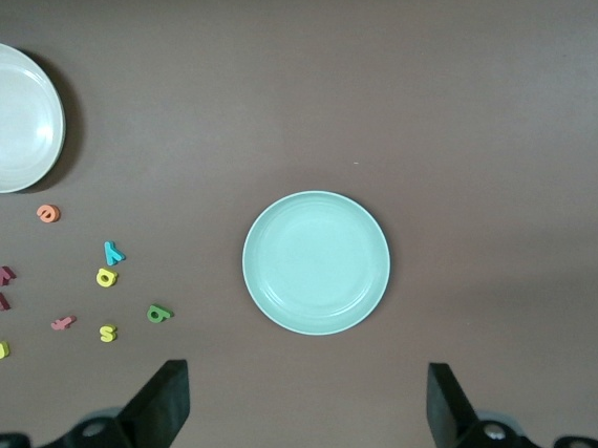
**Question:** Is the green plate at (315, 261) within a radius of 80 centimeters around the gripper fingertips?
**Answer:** yes

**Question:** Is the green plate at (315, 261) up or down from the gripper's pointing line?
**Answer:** down

